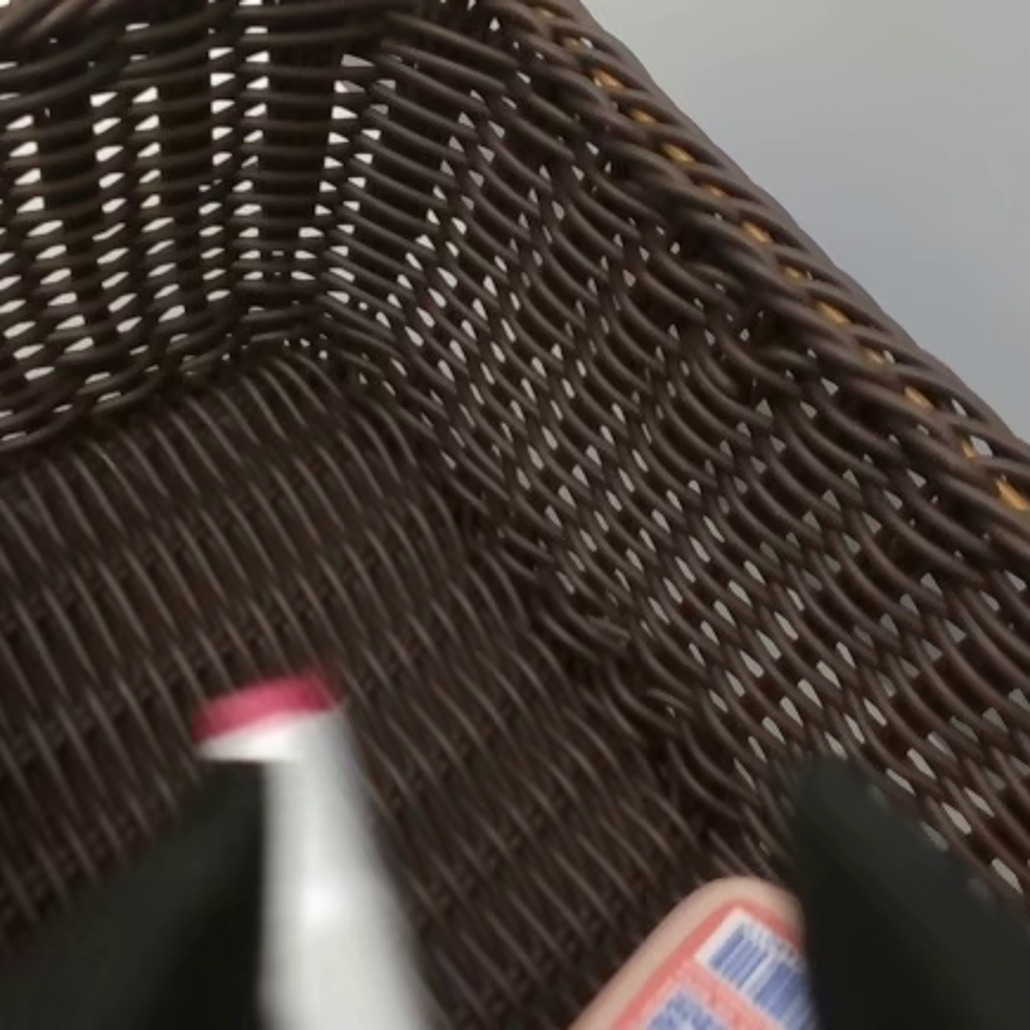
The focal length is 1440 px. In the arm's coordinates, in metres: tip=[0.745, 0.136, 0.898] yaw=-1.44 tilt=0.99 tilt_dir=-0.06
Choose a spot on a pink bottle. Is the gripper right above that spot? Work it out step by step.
Pink bottle: pixel (721, 969)
Spot straight below the gripper: below the image
Offset right in the image ≈ 0.079 m
Offset up in the image ≈ 0.022 m
Image right, in the arm's axes = (cos(yaw), sin(yaw)) = (cos(-1.44), sin(-1.44)) = (0.130, -0.991)
Image up, in the arm's axes = (-sin(yaw), cos(yaw)) = (0.991, 0.130)
Move = offset right × image right + offset up × image up = 0.079 × (0.130, -0.991) + 0.022 × (0.991, 0.130) = (0.032, -0.075) m
Target = tip + move = (0.745, 0.136) + (0.032, -0.075) = (0.777, 0.061) m
Length of the move = √(0.032² + (-0.075)²) = 0.082 m
Lined up (within 0.02 m)? 0.082 ≥ 0.02, so no
